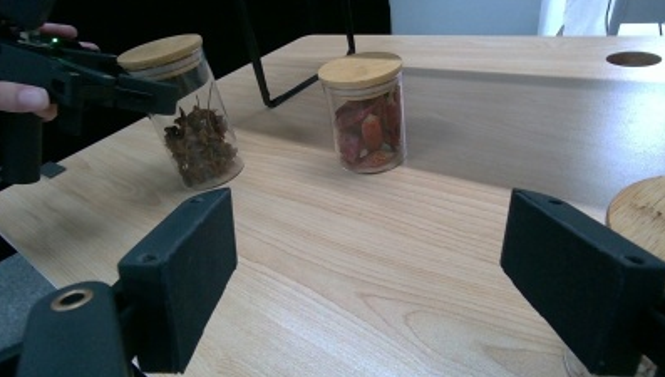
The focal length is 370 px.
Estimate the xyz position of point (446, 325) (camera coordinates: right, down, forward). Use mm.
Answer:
(58, 70, 183)

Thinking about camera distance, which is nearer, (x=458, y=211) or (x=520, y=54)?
(x=458, y=211)

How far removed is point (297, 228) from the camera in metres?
0.266

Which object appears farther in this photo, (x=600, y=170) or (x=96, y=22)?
(x=96, y=22)

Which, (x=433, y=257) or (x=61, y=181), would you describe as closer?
(x=433, y=257)

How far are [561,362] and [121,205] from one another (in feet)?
1.157

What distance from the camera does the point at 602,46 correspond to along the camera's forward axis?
1.446 feet

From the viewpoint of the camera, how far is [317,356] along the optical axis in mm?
183

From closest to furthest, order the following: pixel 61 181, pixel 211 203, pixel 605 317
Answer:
pixel 605 317 → pixel 211 203 → pixel 61 181

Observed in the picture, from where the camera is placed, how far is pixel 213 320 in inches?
8.38

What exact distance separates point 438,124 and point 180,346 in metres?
0.323

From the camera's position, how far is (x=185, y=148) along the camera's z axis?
30.8 cm

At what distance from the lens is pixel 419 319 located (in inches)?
7.43

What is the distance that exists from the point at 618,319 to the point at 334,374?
0.138 meters

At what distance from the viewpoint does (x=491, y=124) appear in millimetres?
329

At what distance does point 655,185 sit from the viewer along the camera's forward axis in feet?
0.393

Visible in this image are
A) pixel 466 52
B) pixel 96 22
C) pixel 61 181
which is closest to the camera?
pixel 61 181

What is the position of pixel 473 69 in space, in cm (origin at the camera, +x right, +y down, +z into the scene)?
(17.5, -14.8, 45.0)

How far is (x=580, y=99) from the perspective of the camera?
1.112 feet

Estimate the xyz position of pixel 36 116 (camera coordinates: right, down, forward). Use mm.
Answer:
(-227, -55, 282)

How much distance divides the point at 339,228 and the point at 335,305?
64 mm

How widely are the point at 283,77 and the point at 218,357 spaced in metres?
0.457

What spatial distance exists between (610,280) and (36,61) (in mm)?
326
